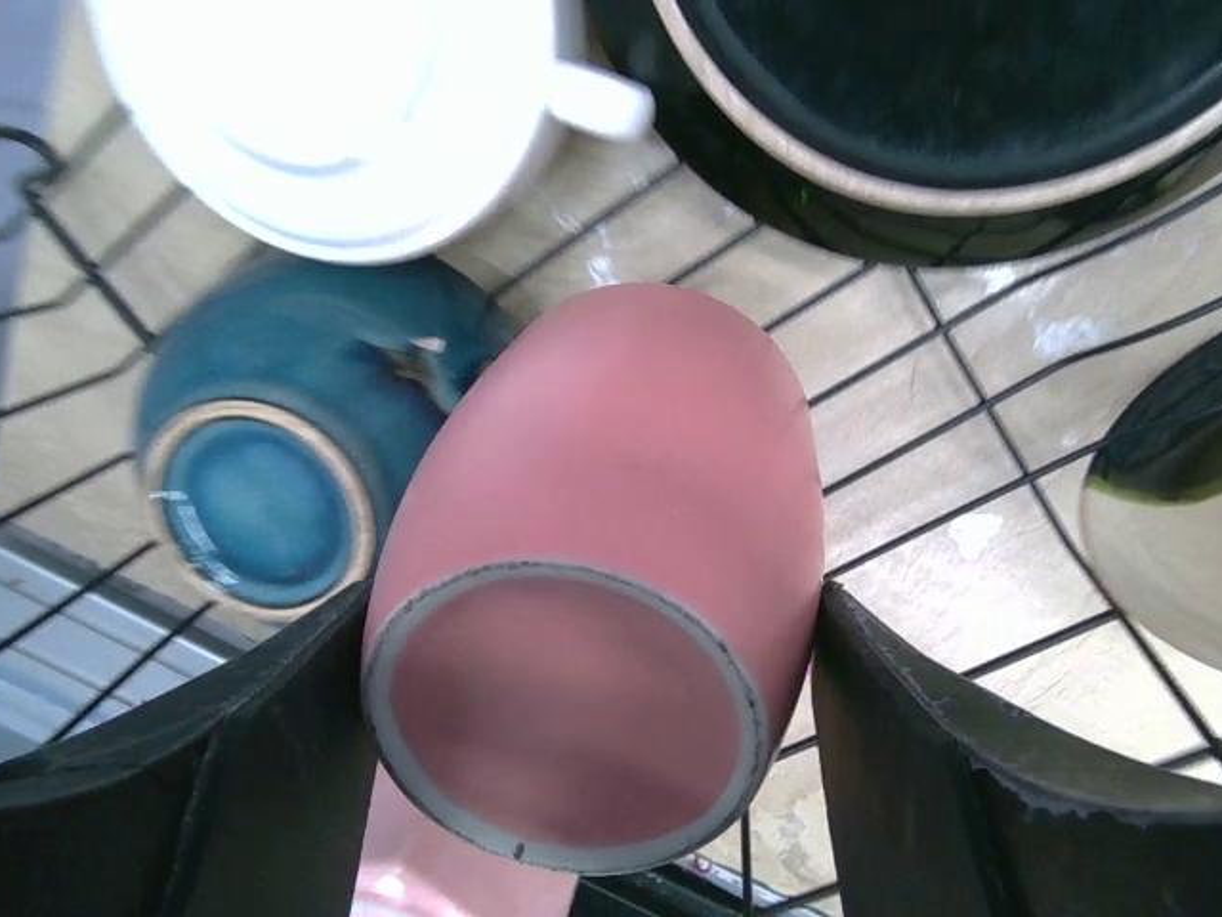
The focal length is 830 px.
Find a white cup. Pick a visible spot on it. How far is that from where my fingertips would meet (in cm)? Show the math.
Where the fingertips would meet: at (606, 598), depth ≈ 14.8 cm
White cup: at (352, 119), depth ≈ 18.1 cm
Ahead = object depth − fingertip depth = 18.1 − 14.8 = 3.3 cm
Right of the fingertips ≈ -5.8 cm
Down from the fingertips ≈ -10.0 cm
Straight-line distance = √(ahead² + right² + down²) = √(3.3² + (-5.8)² + (-10.0)²) = 12.0 cm
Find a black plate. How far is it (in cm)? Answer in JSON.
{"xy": [875, 234], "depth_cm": 21.9}
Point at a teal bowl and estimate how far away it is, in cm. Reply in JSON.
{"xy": [323, 358], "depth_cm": 20.1}
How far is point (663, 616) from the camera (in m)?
0.104
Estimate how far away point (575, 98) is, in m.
0.188
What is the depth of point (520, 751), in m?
0.119
